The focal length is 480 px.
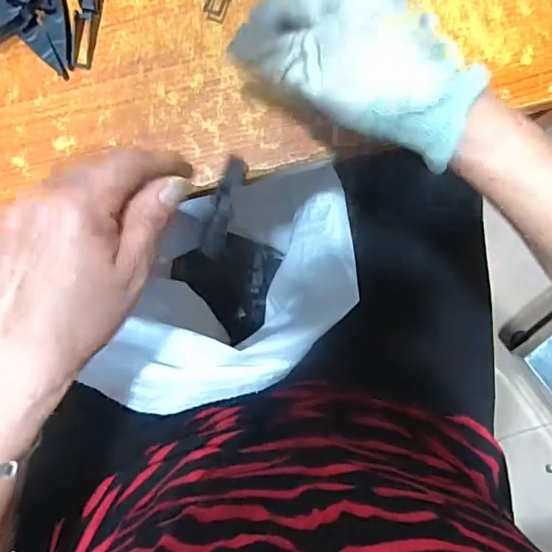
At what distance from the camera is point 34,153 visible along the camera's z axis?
1.075 feet

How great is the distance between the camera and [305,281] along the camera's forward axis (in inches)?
19.16

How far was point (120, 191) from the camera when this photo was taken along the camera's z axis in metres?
0.246

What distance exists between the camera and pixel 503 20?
33.1 centimetres

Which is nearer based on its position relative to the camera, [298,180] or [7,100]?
[7,100]

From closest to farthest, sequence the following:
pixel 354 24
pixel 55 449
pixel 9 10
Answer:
pixel 354 24, pixel 9 10, pixel 55 449

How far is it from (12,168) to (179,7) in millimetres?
160

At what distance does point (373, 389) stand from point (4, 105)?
0.361 metres

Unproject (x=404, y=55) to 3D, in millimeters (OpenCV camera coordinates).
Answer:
(63, -108, 226)

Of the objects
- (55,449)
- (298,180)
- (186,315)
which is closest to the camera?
(55,449)

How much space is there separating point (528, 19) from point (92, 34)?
0.311 m

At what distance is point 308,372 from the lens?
1.454ft

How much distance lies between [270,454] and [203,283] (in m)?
0.509

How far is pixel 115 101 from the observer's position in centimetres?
32.9

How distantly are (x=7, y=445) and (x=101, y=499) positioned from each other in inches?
7.87

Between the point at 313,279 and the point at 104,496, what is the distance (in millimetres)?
254

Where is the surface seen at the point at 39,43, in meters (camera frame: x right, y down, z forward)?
(-0.160, -0.158, 0.319)

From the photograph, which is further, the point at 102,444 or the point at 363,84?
the point at 102,444

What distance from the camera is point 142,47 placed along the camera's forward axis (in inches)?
12.94

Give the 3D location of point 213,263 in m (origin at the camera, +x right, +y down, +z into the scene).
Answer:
(-0.109, -0.024, 0.847)

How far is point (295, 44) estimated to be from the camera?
9.47 inches

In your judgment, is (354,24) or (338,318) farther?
(338,318)

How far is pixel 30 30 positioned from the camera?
0.319m
